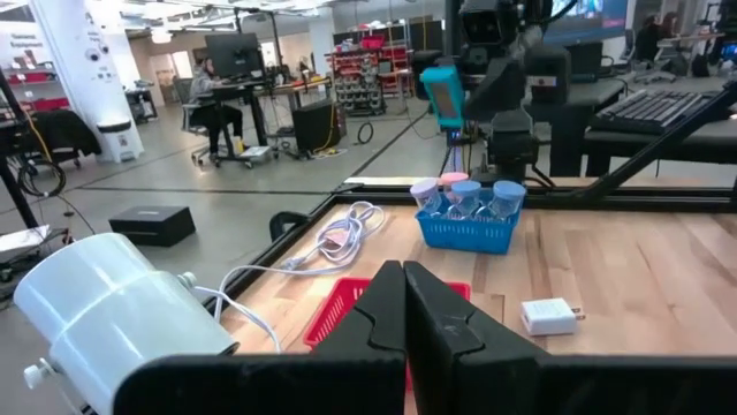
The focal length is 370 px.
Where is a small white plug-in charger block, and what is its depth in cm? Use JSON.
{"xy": [548, 316], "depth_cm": 39.5}
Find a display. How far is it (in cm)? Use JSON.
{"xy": [592, 23], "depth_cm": 110.7}
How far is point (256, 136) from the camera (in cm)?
484.9
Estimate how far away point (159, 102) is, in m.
5.366
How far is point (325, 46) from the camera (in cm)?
508.9
